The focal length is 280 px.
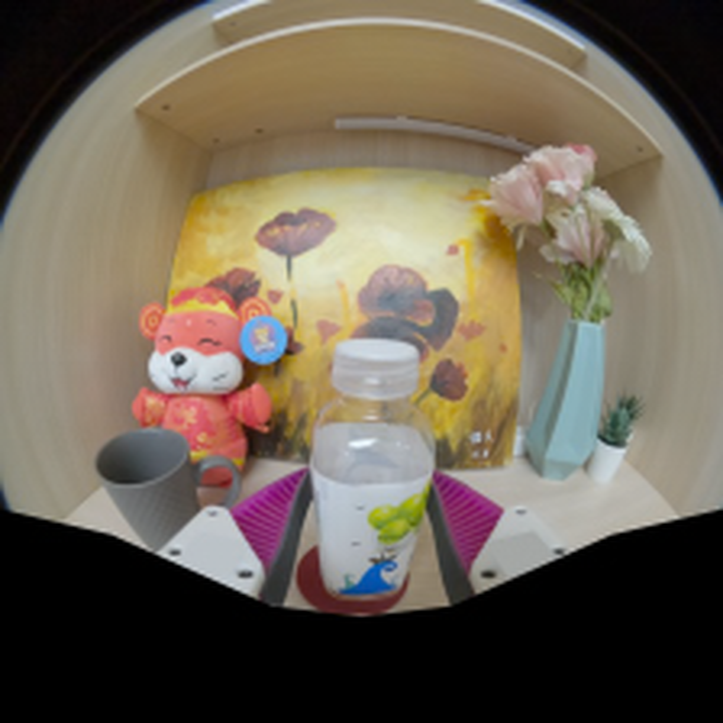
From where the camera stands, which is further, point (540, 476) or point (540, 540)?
point (540, 476)

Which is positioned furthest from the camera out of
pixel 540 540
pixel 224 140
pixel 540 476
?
pixel 224 140

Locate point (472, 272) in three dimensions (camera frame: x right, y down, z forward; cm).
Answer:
(13.4, -10.6, 31.3)

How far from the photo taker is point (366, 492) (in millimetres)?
110

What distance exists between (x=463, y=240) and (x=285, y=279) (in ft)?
0.745

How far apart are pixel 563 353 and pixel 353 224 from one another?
0.997 feet

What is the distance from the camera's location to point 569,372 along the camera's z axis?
256 mm

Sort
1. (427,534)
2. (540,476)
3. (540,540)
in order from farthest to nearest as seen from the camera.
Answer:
(540,476) → (427,534) → (540,540)

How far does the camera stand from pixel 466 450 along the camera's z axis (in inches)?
12.44

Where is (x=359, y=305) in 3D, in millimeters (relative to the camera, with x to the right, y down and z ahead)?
(-3, -65, 325)

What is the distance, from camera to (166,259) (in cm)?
33.5

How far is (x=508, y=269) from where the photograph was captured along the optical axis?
1.015ft

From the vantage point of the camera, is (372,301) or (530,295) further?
(530,295)

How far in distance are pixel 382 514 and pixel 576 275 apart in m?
0.321

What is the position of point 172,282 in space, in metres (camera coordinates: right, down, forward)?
(-0.292, -0.120, 0.351)

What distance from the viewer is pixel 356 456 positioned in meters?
0.112

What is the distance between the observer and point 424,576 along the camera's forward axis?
17.4 centimetres

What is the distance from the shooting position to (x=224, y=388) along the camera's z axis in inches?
10.23

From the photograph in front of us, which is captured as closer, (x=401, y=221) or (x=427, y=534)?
(x=427, y=534)

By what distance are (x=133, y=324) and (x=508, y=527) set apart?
437mm

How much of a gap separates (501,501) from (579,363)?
17.9 centimetres

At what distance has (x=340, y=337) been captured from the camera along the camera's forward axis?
32.7 cm

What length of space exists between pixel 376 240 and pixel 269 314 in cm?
15.5
